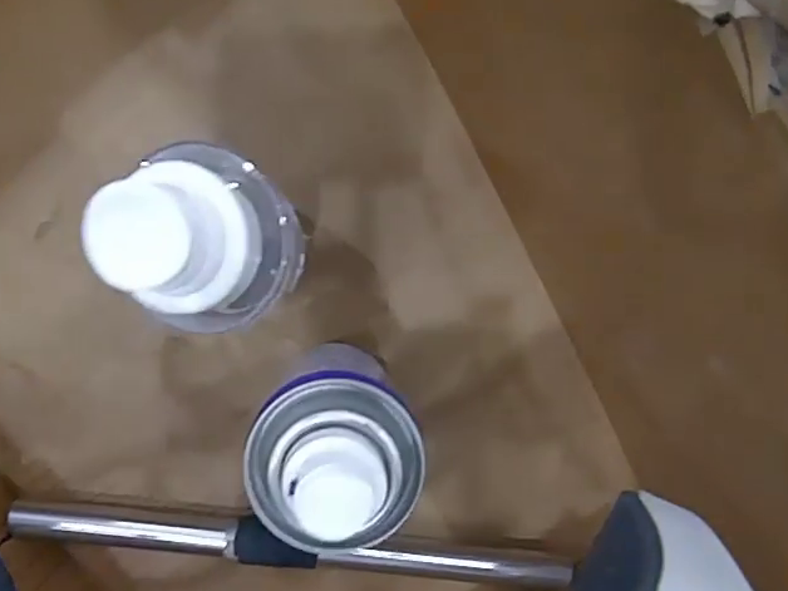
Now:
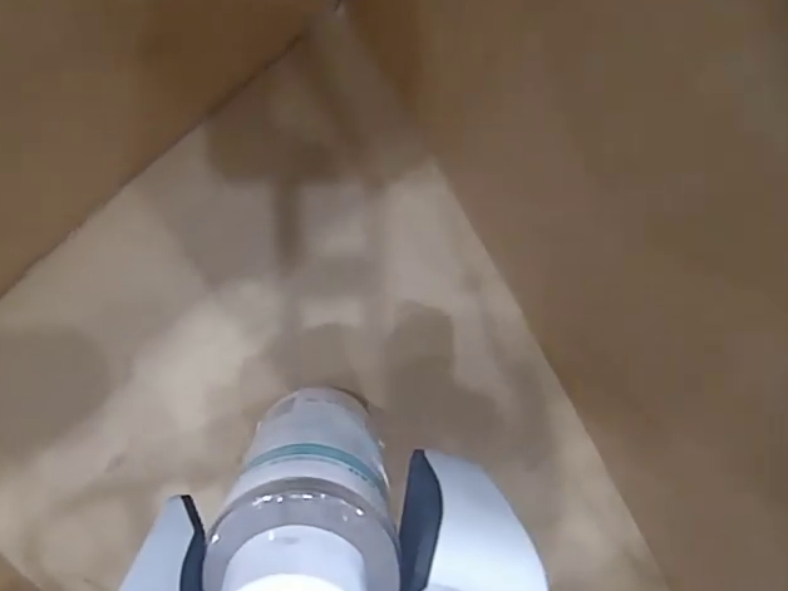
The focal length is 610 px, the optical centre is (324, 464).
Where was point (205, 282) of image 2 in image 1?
[131, 37]
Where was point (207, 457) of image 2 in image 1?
hidden
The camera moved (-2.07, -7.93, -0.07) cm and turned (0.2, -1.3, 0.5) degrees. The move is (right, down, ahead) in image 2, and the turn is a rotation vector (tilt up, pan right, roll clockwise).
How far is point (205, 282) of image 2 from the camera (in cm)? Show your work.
In image 1: (131, 37)
Lens distortion: too large to triangulate
Estimated depth ≈ 19.1 cm
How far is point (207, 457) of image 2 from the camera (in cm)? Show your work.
In image 1: hidden, so can't triangulate
Estimated depth ≈ 21.0 cm
